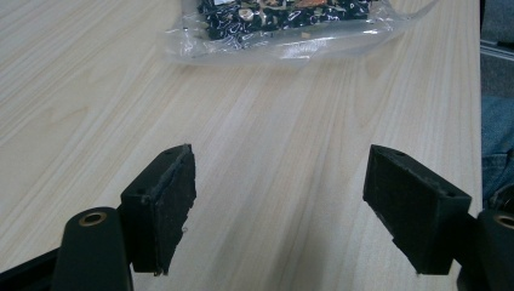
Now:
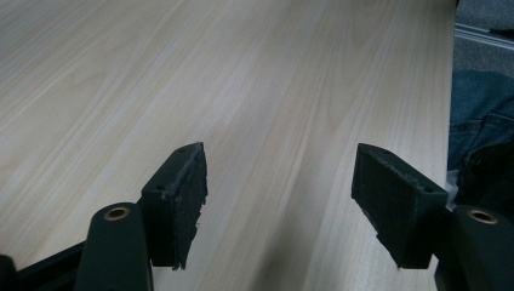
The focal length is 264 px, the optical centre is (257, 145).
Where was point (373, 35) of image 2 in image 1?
[388, 65]
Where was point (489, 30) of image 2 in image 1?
[496, 43]
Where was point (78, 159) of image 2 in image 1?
[48, 214]
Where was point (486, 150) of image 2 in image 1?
out of view
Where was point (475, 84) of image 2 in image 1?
[497, 112]
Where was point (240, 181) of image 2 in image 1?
[236, 245]
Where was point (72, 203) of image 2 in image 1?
hidden
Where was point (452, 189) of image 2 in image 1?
hidden
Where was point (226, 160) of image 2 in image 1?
[219, 218]
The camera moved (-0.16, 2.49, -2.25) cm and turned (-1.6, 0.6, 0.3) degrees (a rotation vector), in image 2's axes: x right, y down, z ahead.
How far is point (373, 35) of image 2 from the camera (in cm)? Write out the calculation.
Same point in image 1: (388, 65)
Lens distortion: small
With the camera's turn undone = (388, 65) rotated by (1.6, -0.6, -0.3) degrees = (385, 57)
Shift in y = 57 - 35 = 22 px
Pixels from centre = 57 - 145 = -88 px
Depth = (focal length · move down - pixels from centre · move ahead) / shift = (264 · 2.49 - (-88) · (-2.25)) / 22 = (657.36 - 198) / 22 = 459.36 / 22 = 20.9 cm
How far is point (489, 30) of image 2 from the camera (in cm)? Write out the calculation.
Same point in image 1: (496, 43)
Lens distortion: small
With the camera's turn undone = (496, 43) rotated by (1.6, -0.6, -0.3) degrees = (493, 34)
Shift in x = 493 - 489 = 4 px, too small to triangulate
Depth ≈ 115.0 cm
